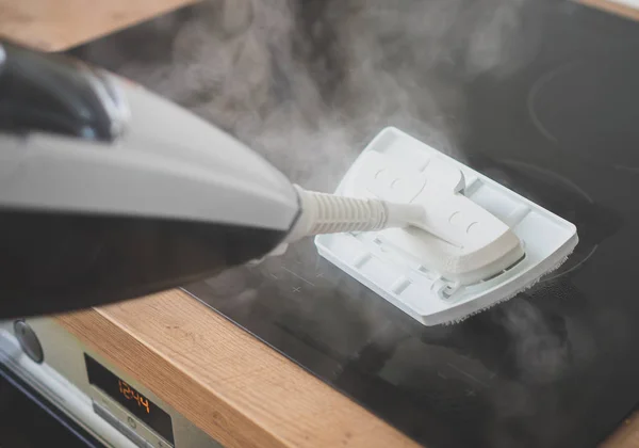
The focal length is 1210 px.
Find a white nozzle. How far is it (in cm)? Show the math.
Pixel: (348, 214)
Edge pixels: (299, 217), (423, 213)
Apparent size = √((423 − 299)² + (217 − 213)²) = 124 px
Actual size ≈ 8.5 cm
Distance = focal length × actual size / apparent size = 1210 × 8.5 / 124 = 82.9 cm
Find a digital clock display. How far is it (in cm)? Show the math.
Pixel: (129, 398)
Edge pixels: (84, 361), (174, 442)
Apparent size = √((174 − 84)² + (442 − 361)²) = 121 px
Actual size ≈ 9.8 cm
Distance = focal length × actual size / apparent size = 1210 × 9.8 / 121 = 98.0 cm
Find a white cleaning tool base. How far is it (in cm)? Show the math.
Pixel: (447, 235)
Edge pixels: (337, 192), (558, 265)
Apparent size = √((558 − 337)² + (265 − 192)²) = 233 px
Actual size ≈ 17.9 cm
Distance = focal length × actual size / apparent size = 1210 × 17.9 / 233 = 93.0 cm
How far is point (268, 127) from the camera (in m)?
1.066
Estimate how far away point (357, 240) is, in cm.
94.4
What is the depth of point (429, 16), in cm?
128.6
